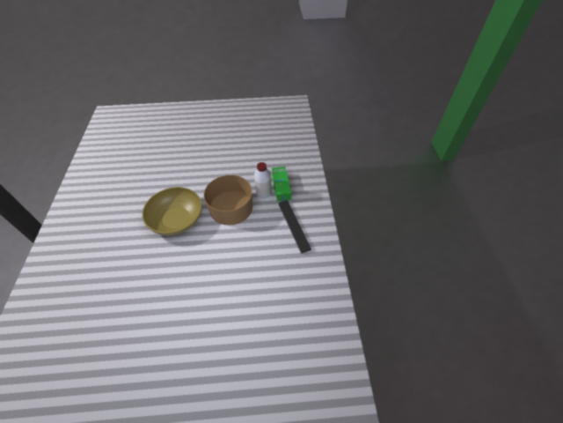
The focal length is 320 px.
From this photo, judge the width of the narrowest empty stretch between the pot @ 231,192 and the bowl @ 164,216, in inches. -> Around 0.5 inches.
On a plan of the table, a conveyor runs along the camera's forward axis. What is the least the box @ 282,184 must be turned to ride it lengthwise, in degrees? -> Around 8°.
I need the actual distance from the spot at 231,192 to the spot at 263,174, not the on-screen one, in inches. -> Around 5.9 inches.
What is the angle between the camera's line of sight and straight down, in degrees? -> Around 38°.
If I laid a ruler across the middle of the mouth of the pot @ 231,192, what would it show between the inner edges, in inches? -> Around 5.7 inches.
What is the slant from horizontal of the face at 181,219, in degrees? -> Around 1°.
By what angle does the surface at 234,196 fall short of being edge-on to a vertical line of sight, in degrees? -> Around 89°.
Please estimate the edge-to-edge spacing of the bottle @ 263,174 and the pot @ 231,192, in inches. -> Around 0.9 inches.
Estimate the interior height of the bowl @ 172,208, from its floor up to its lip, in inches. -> Around 1.7 inches.
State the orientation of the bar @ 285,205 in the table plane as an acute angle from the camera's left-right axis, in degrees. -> Around 70°.
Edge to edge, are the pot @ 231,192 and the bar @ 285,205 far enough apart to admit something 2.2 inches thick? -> Yes.
